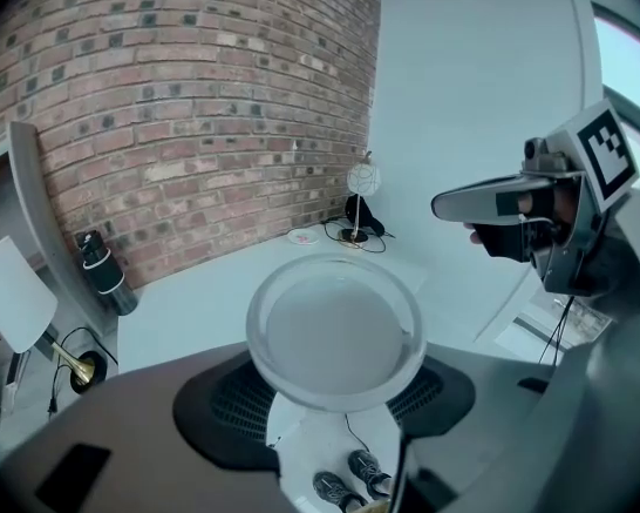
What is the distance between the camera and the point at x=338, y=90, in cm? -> 62.6 cm
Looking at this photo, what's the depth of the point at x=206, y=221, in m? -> 0.549 m
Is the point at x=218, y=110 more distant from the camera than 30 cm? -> yep
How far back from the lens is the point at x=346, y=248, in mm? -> 766 mm
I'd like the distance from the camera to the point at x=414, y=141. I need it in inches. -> 29.4 in
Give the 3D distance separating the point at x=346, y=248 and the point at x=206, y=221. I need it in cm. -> 55.8 cm
